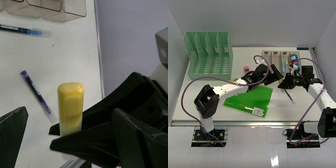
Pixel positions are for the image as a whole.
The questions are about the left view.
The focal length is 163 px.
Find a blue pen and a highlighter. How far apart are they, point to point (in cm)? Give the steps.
Blue pen: pixel (14, 28), depth ~ 28.2 cm
Highlighter: pixel (70, 108), depth ~ 14.9 cm
Gap across the image ~ 16.3 cm
Depth gap = 28.2 - 14.9 = 13.3 cm
Distance = sqrt(gap across the image**2 + depth gap**2) = sqrt(16.3**2 + 13.3**2) = 21.0 cm
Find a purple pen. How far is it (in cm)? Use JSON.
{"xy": [34, 91], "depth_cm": 32.8}
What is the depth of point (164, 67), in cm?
16.0
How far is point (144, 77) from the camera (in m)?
0.174
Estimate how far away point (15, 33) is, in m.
0.292
